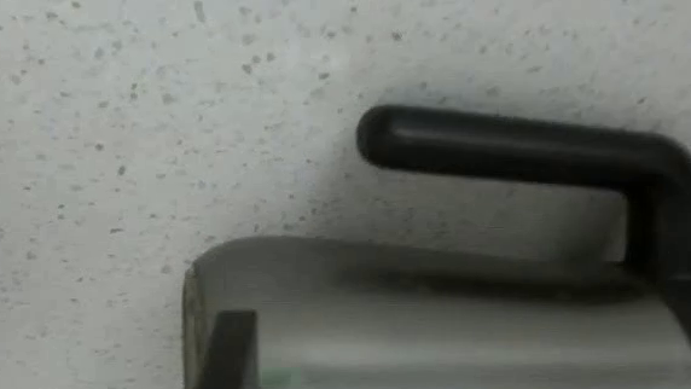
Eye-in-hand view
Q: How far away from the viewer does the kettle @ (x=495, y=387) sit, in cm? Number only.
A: 23.1
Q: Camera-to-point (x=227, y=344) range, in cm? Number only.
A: 13.9
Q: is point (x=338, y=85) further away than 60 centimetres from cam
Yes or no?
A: no
